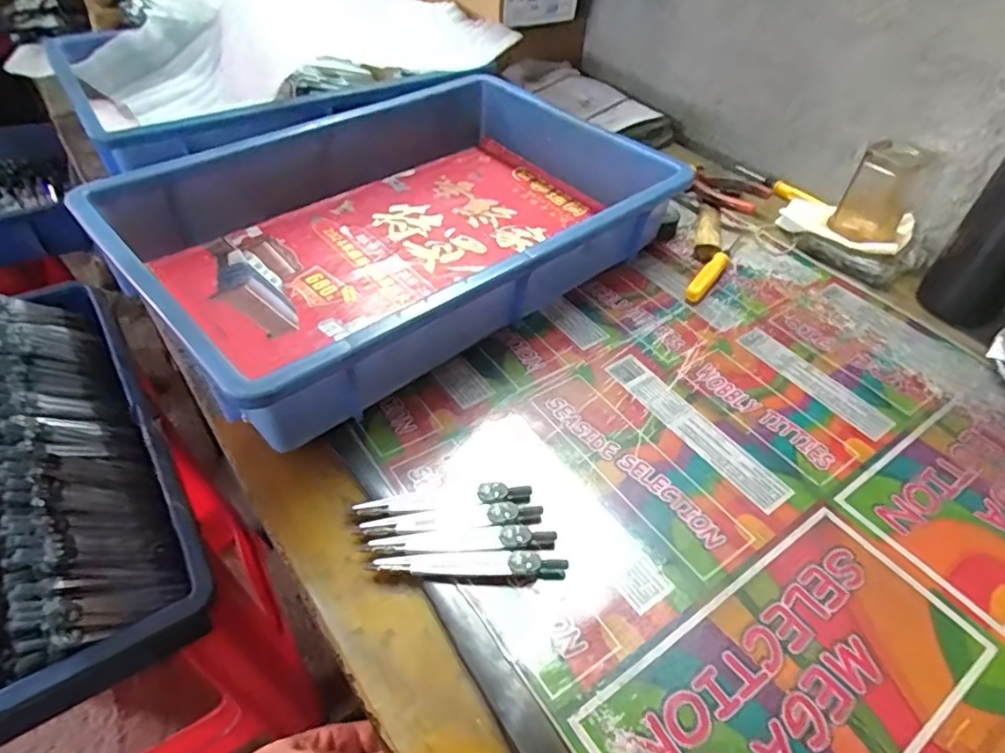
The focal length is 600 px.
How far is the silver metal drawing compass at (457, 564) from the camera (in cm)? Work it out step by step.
Endpoints: (368, 566), (569, 564)
True span ≈ 11.4 cm
Span in pixels = sqrt((569 - 368)^2 + (566 - 564)^2) = 201 px
Depth = focal length * true span / span in pixels = 600 * 11.4 / 201 = 34.0 cm
